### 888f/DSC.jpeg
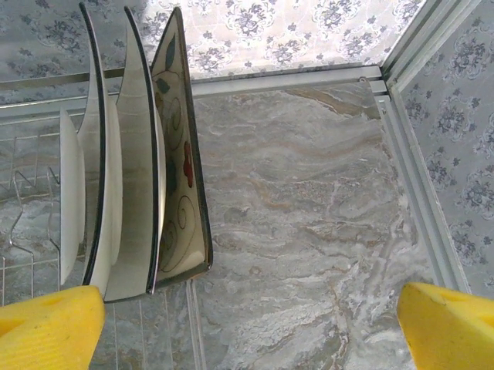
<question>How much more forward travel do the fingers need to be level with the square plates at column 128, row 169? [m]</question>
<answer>0.136</answer>
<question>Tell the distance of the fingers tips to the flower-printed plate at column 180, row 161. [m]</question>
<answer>0.177</answer>
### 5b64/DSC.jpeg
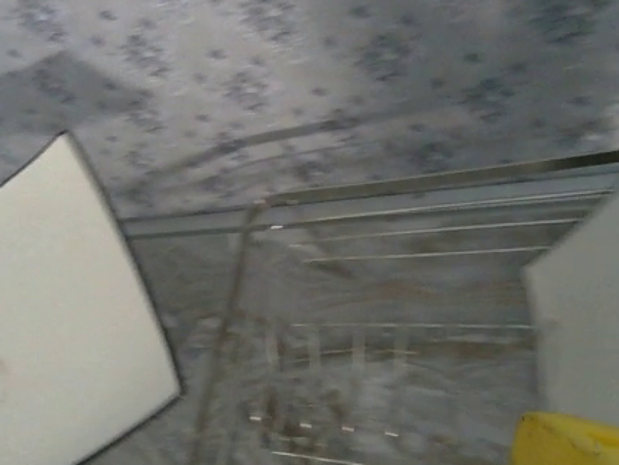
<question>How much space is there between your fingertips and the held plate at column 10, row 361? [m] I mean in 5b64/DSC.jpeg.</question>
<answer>0.352</answer>
